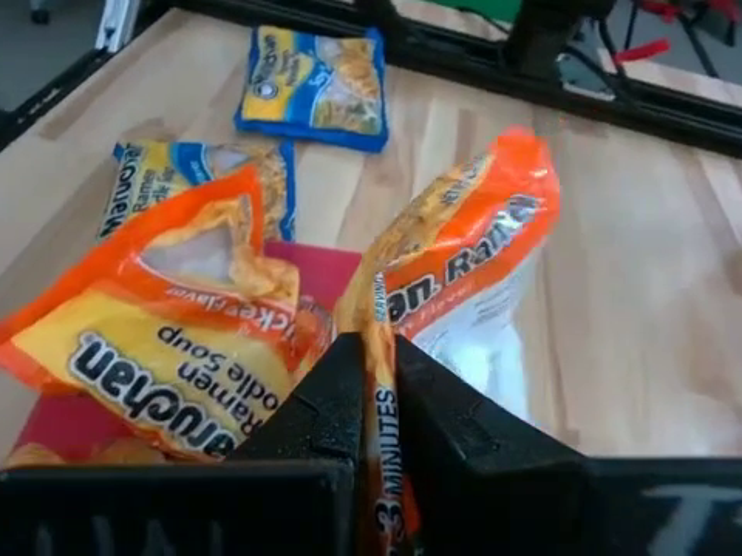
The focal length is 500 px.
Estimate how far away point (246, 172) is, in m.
0.22
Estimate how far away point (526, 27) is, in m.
0.46
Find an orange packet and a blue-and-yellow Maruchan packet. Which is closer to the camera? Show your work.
Orange packet: pixel (156, 331), depth ~ 17.7 cm
Blue-and-yellow Maruchan packet: pixel (314, 87), depth ~ 39.5 cm
Comparison: 17.7 < 39.5
Answer: orange packet
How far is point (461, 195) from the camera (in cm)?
13.2
